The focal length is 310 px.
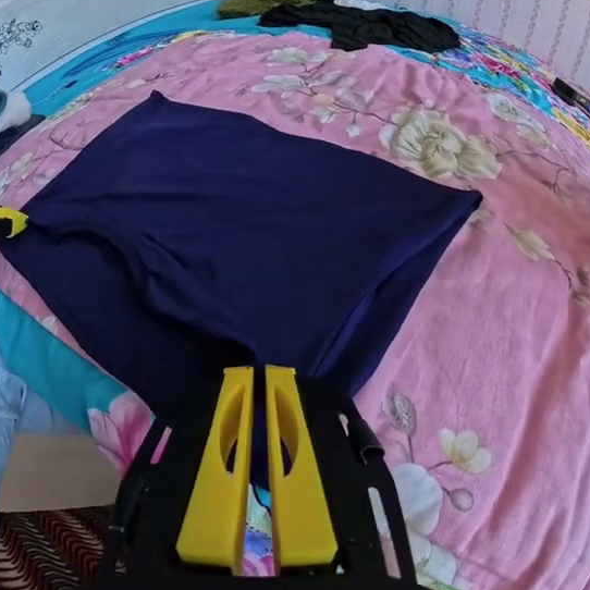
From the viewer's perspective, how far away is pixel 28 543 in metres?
0.187

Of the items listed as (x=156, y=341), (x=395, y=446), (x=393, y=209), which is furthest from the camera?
(x=393, y=209)

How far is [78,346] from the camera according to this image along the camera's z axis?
0.216 metres

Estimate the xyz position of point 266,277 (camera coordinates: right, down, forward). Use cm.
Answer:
(-2.1, -1.3, 22.5)

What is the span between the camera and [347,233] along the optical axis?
24.7 cm

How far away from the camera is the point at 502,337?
200mm

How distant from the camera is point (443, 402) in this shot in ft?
0.582

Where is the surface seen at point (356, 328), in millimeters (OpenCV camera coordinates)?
(41, 21, 201)

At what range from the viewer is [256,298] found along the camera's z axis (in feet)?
0.705

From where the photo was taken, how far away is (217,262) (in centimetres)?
23.2

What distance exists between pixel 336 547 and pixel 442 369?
165mm

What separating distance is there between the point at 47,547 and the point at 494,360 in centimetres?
50.9

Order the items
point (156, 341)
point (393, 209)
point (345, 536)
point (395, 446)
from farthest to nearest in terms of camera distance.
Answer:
point (393, 209) > point (156, 341) > point (395, 446) > point (345, 536)

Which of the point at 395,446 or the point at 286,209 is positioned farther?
the point at 286,209

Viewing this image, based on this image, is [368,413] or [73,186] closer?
[368,413]

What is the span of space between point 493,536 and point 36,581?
0.426 meters

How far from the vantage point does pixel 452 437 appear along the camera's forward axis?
165mm

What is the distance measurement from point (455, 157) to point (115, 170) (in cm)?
38.5

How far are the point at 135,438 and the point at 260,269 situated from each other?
156mm

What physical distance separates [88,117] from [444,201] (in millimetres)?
556

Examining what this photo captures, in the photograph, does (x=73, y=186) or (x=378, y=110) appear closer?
(x=73, y=186)

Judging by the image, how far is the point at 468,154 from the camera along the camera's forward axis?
1.107ft

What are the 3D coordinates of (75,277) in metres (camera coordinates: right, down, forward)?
(-0.198, -0.026, 0.238)
